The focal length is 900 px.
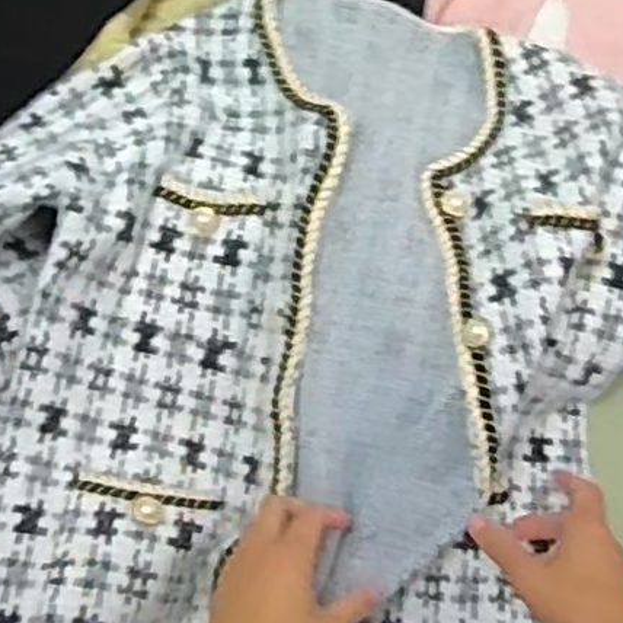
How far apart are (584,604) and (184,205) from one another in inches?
15.25

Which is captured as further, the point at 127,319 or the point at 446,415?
the point at 127,319

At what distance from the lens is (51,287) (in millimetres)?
627

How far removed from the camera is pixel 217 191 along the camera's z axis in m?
0.669

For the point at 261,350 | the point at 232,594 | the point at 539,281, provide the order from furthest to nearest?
the point at 261,350 → the point at 539,281 → the point at 232,594

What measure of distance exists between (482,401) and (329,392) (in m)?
0.104

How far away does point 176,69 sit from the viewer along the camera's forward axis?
71.2 centimetres

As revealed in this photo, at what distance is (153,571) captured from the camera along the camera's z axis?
58.2 centimetres

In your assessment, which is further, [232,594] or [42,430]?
[42,430]

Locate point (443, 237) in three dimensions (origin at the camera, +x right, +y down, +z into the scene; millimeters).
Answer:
(95, -52, 646)

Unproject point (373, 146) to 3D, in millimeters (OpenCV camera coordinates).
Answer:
(46, -121, 670)

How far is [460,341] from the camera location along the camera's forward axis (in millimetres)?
593

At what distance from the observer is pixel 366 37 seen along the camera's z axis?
27.86 inches

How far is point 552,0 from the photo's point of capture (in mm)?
746

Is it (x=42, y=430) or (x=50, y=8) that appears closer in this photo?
(x=42, y=430)

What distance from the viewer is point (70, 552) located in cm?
57.8

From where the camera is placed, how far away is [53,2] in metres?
0.808

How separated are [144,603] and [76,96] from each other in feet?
1.262

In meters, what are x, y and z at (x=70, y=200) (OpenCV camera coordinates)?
(-0.164, -0.075, 0.619)

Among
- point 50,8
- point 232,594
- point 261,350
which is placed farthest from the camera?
point 50,8

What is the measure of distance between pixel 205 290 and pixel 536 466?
275mm

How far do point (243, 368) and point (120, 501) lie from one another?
13.1cm

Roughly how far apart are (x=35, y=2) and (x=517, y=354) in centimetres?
52.1
